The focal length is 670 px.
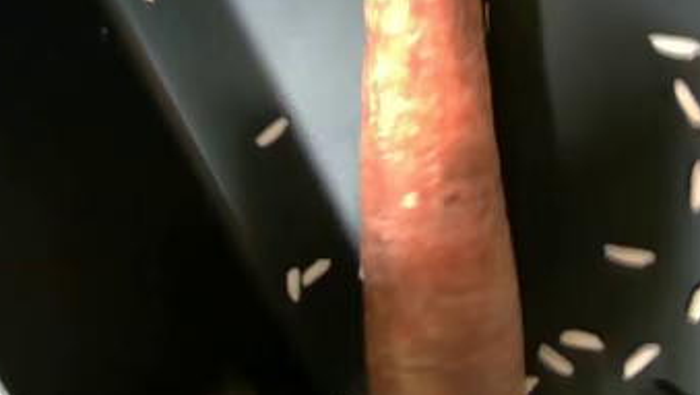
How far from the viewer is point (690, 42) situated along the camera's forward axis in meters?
0.085

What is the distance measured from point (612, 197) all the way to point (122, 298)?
2.86 inches

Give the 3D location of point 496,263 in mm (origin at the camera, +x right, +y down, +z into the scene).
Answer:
(20, 9, 90)

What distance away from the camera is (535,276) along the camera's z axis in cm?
10.3

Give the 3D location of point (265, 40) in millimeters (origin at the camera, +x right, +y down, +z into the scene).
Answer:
(-13, -25, 107)

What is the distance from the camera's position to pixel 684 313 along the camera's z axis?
0.096m

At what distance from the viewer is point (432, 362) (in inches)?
3.44

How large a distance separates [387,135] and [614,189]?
0.115 ft

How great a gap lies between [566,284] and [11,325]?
0.247 feet

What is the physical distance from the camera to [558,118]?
0.094m

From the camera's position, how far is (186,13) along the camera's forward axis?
110 millimetres

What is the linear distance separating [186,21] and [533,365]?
0.078 metres

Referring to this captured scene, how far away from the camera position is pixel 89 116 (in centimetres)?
10.8

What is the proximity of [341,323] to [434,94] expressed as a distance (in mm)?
49

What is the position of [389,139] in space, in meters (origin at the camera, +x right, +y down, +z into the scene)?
(0.005, -0.008, 0.088)

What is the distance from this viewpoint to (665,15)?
8.5 cm

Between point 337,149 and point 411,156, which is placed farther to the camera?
point 337,149

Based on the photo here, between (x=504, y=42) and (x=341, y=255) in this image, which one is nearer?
(x=504, y=42)

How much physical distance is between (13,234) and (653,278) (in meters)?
0.088

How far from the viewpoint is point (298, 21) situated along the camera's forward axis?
0.341 ft
